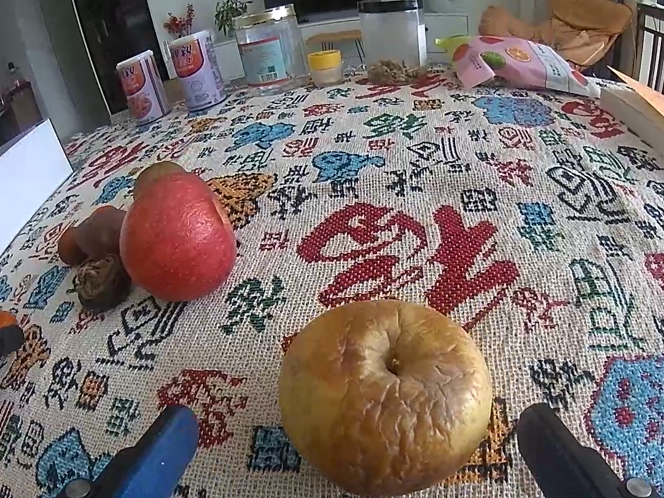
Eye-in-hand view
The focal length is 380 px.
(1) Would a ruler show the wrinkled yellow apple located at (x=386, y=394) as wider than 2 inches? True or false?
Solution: true
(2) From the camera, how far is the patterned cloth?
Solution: around 6.5 inches
